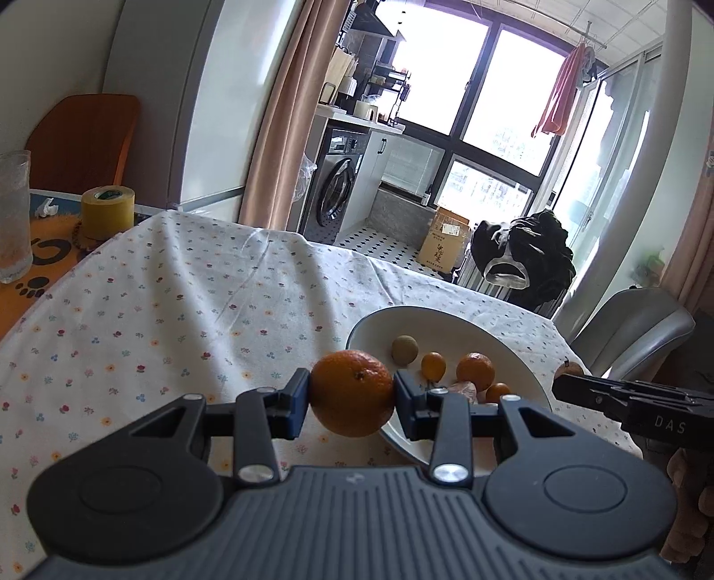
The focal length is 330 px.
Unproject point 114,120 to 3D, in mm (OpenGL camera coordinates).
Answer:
(-704, 521, -680)

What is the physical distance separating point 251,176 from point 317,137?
20.30 inches

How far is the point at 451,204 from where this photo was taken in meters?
2.725

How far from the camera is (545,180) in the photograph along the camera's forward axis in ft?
7.255

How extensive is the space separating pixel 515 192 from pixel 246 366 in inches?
110.91

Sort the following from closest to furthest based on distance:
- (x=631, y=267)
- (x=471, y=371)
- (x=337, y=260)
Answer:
(x=471, y=371) < (x=337, y=260) < (x=631, y=267)

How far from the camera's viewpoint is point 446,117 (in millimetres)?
2440

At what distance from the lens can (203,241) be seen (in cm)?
40.6

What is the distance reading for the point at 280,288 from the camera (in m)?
0.369

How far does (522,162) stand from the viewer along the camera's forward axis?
232.8 cm

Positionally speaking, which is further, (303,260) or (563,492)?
(303,260)

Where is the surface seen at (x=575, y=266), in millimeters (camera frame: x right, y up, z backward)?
(1056, 148, -1315)

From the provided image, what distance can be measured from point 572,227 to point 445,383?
1.822 meters

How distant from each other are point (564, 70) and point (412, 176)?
1.619m

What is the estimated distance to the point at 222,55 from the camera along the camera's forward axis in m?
0.672

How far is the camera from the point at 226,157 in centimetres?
93.9

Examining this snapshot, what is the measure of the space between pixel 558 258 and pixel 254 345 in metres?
1.189

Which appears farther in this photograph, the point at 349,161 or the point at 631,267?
the point at 349,161

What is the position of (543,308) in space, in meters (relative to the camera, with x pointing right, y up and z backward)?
(0.795, -0.047, -1.225)

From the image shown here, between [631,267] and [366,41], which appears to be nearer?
[631,267]

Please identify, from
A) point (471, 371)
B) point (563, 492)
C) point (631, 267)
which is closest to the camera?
point (563, 492)

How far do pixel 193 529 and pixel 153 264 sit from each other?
348 millimetres

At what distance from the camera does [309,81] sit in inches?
40.05
